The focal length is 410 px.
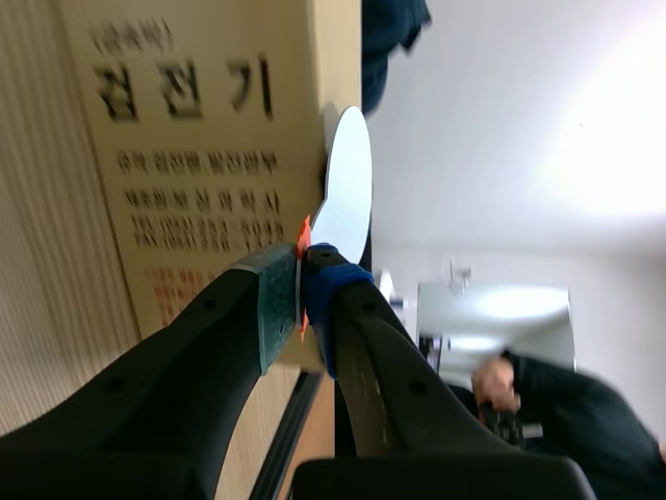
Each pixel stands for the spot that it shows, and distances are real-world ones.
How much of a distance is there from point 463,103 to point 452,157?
0.33m

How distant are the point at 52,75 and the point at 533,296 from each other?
2657 mm

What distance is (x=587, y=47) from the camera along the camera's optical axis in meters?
1.13

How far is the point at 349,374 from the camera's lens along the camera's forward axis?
0.09 m

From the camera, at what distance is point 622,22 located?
1048 millimetres

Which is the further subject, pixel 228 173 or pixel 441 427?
pixel 228 173

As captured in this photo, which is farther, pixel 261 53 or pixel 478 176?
pixel 478 176

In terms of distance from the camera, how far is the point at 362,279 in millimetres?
103

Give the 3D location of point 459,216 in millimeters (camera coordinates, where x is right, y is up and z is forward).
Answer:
(641, 168, 2175)

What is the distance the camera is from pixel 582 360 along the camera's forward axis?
7.382ft

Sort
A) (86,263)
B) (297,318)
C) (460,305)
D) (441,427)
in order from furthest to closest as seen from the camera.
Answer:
(460,305)
(86,263)
(297,318)
(441,427)

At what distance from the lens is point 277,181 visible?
160 millimetres

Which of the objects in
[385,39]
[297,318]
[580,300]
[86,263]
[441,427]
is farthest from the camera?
[580,300]

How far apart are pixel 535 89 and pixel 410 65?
411 millimetres

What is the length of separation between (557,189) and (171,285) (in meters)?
1.93

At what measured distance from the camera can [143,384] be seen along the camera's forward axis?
0.06 metres

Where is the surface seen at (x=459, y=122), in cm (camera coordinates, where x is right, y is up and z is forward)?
(44.6, 46.5, 150.9)

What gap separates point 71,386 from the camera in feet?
0.59

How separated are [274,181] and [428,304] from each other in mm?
2720

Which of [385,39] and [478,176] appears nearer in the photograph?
[385,39]

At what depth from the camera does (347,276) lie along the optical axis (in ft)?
0.34

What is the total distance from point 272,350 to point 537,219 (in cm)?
220.7

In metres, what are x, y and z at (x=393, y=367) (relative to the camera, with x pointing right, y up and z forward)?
(0.010, -0.021, 0.071)
